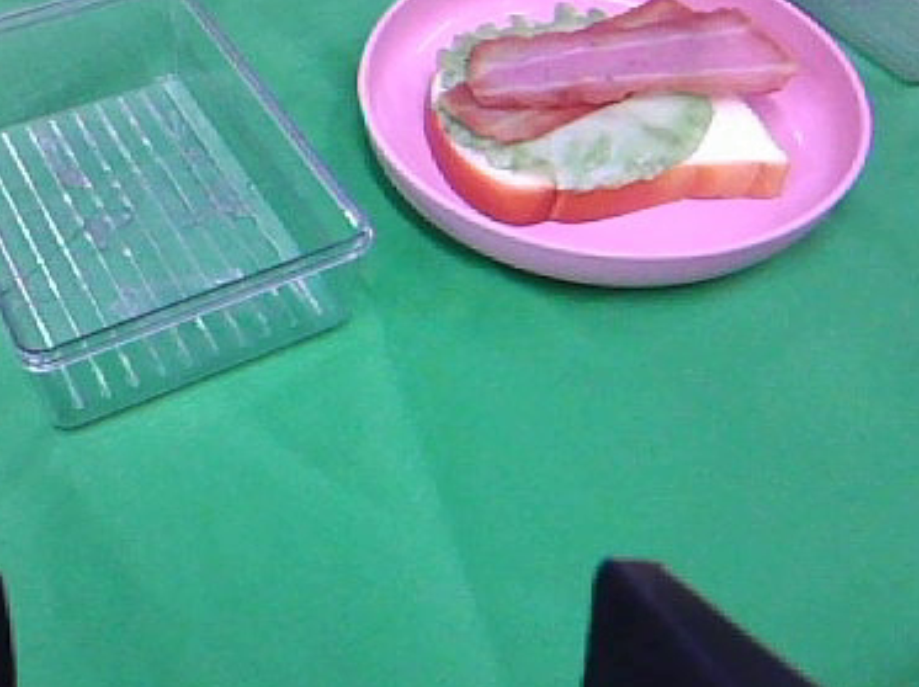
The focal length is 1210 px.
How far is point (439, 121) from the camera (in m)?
0.512
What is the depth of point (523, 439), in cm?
43.4
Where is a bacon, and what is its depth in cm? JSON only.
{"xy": [688, 52], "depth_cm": 52.1}
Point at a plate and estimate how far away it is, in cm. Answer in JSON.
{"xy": [821, 116], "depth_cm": 51.8}
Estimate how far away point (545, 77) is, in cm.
51.6
